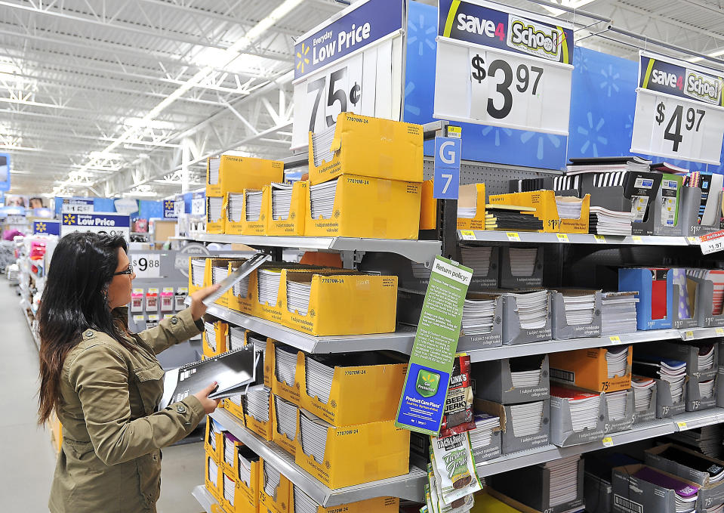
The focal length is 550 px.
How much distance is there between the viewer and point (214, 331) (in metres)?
3.20

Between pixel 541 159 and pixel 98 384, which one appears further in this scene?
pixel 541 159

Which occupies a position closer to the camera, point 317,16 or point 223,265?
point 223,265

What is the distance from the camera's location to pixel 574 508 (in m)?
3.07

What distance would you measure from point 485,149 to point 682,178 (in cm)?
109

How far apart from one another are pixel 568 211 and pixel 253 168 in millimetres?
1637

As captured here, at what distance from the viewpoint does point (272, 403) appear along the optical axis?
98.6 inches

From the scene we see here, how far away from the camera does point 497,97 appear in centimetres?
275

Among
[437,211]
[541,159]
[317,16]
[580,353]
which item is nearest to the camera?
[437,211]

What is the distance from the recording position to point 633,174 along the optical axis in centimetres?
277

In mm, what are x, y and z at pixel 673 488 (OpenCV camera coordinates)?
(1707, 1269, 3018)

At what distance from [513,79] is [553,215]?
758 millimetres

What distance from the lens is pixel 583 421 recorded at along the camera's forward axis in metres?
2.65

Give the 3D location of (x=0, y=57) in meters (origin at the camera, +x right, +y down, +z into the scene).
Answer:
(-8.41, -4.62, 12.82)

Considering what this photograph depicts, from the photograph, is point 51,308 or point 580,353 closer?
point 51,308

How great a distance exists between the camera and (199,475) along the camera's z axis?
14.3 ft

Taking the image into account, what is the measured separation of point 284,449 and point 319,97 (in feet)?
6.22

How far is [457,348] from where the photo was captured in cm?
227

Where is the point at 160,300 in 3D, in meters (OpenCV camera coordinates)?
(-2.03, 0.44, 5.56)

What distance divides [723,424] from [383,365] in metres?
2.80

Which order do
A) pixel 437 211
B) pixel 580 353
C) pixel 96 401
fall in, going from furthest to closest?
pixel 580 353, pixel 437 211, pixel 96 401

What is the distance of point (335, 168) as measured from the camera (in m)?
2.02

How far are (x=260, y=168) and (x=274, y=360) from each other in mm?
1078
